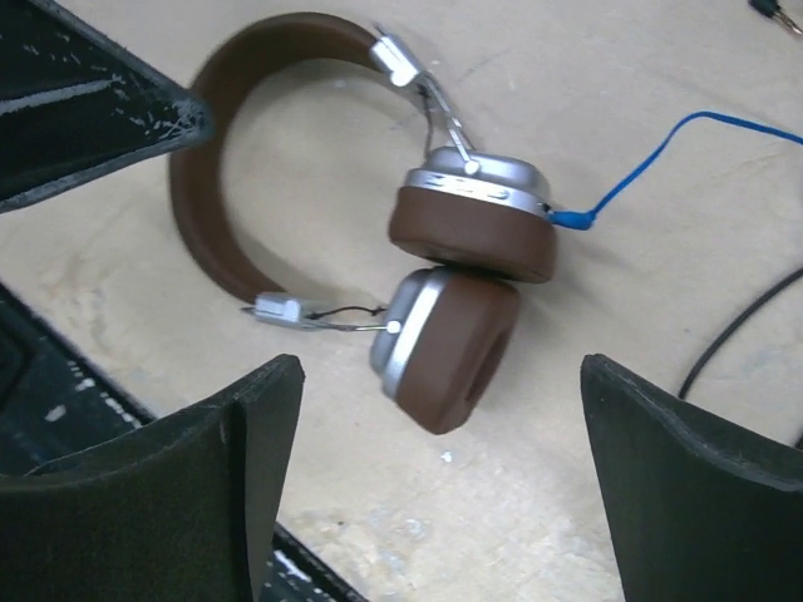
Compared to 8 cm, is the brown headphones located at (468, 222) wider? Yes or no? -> yes
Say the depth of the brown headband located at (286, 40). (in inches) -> Somewhere near 11.0 in.
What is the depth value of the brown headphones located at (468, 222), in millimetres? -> Approximately 216 mm.
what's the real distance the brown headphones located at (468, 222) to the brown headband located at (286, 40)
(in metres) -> Best guess: 0.152 m.
